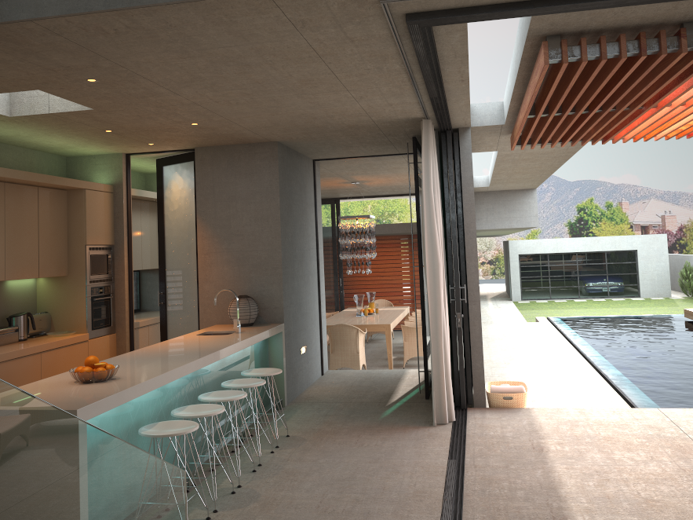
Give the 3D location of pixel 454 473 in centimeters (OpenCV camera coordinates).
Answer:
(80, 158, 533)

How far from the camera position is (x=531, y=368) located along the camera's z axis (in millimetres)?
11248

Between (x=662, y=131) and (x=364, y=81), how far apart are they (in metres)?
3.65

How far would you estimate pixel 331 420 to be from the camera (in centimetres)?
707

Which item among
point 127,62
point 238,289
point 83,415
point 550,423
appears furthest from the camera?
point 238,289

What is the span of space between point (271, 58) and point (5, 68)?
5.64ft

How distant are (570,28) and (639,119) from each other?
2.85 metres

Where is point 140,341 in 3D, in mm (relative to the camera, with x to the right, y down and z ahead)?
(-2589, 1013, 8773)

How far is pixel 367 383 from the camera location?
29.2ft

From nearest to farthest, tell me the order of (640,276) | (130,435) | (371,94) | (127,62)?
(127,62), (130,435), (371,94), (640,276)

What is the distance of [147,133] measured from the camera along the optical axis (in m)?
6.91

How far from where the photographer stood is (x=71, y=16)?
346 centimetres

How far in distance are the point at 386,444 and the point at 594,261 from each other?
27.8 meters

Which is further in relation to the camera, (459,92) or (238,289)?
(238,289)

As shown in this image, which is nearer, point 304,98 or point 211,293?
point 304,98

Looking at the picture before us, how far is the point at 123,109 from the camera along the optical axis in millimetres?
5747

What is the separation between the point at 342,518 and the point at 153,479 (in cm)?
302

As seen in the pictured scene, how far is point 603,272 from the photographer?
3156 centimetres

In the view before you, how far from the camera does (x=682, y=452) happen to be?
18.7 ft

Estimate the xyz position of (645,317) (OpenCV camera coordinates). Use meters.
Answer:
(7.46, 1.42, 17.64)

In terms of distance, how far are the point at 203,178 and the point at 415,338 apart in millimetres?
5023

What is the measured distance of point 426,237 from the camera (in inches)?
265

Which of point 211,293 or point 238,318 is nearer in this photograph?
point 238,318
